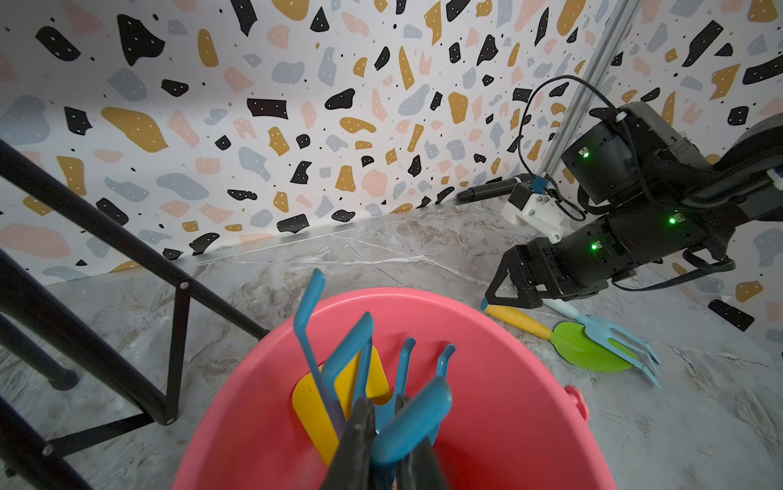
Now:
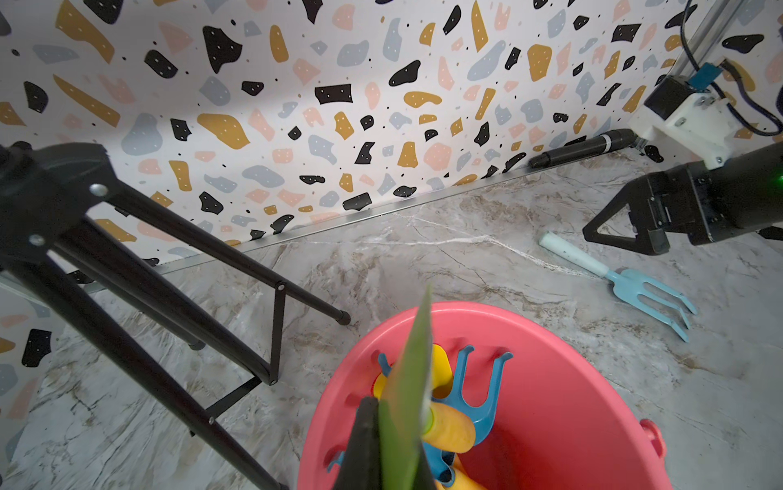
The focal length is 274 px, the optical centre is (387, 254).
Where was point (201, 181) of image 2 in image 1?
[101, 185]
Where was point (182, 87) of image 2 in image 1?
[85, 74]
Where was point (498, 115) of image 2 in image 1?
[427, 150]
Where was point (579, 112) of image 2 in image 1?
[494, 155]
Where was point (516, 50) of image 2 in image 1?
[439, 95]
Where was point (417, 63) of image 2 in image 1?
[352, 91]
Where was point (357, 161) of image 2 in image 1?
[293, 179]
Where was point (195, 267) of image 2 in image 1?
[80, 290]
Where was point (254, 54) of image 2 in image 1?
[179, 53]
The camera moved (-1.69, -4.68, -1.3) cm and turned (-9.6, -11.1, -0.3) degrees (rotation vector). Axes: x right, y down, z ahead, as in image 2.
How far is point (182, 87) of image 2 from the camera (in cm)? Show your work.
In image 1: (85, 74)
Lens distortion: small, but non-square pixels can throw off triangulation
Estimated depth ~ 33.3 cm
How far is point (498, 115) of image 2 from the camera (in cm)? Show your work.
In image 1: (427, 150)
Lens distortion: small, but non-square pixels can throw off triangulation
Estimated depth ~ 48.9 cm
